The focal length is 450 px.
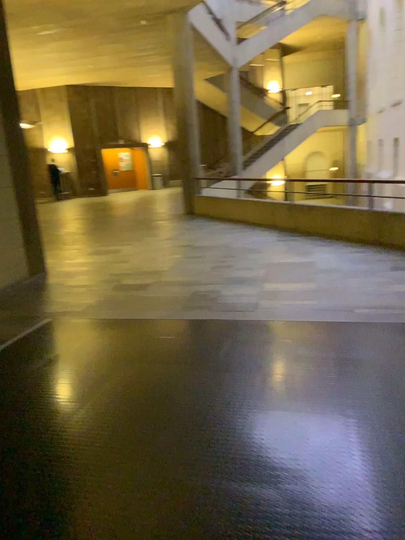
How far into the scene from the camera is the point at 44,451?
218 centimetres

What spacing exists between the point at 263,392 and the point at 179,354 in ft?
2.88

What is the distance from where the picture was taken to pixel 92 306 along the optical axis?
4.72 meters

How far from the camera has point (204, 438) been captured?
87.1 inches

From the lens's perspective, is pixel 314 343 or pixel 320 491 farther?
pixel 314 343

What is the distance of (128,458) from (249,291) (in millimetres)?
2974

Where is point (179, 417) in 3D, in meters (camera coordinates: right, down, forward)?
(-0.12, 0.83, 2.42)

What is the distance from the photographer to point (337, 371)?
9.41 feet

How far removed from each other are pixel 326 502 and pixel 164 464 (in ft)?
2.36

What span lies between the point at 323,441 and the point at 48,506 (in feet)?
4.09

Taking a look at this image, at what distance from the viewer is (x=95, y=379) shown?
9.63ft

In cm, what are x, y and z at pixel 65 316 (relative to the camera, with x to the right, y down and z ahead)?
(-136, 52, 447)

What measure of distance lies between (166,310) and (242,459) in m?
2.56

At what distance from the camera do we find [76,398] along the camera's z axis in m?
2.69

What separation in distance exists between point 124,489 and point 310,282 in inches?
139

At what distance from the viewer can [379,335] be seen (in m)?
3.48

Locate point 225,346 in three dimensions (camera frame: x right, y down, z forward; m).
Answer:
(0.19, 0.63, 3.45)

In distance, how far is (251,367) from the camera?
9.89 ft

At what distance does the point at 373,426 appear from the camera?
7.33 feet
